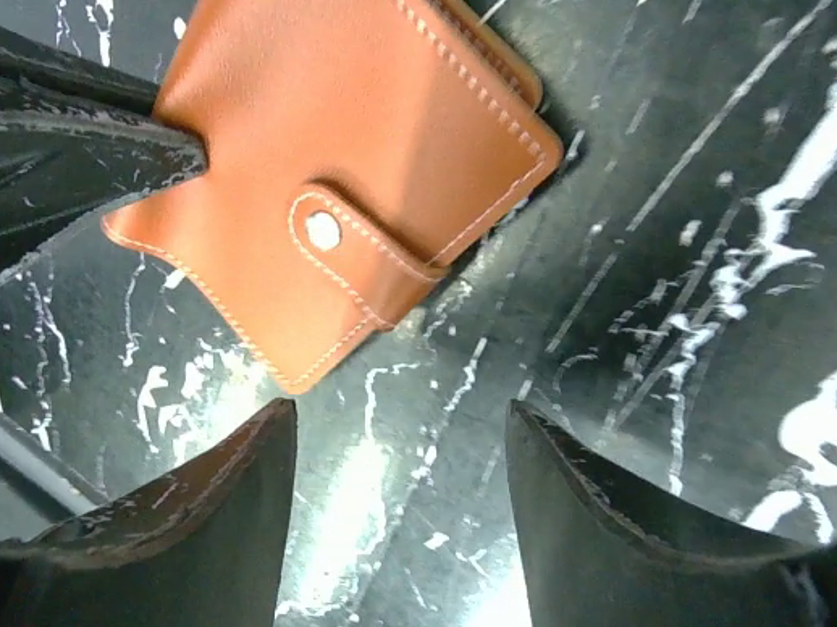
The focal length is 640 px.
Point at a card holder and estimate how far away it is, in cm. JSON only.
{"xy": [369, 126], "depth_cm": 13.7}
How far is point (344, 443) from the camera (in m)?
0.20
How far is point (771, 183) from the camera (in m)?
0.12
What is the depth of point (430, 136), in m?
0.13
